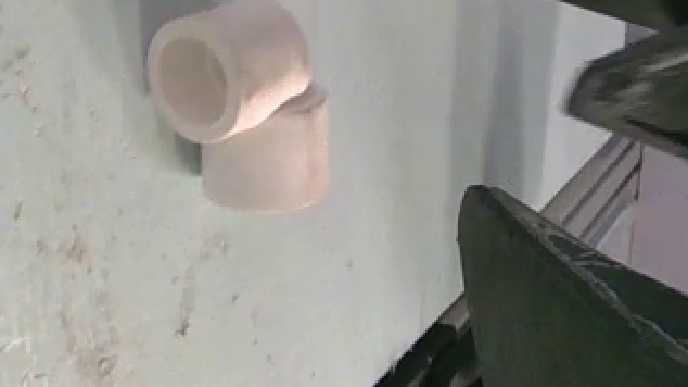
Before the grasp: does the stubby white elbow fitting at (x=228, y=55) fit within a 0.067 meters grip aperture? True or false?

True

How far is the stubby white elbow fitting at (x=228, y=55) from where the picture was taken? Round it.

Approximately 0.24 meters

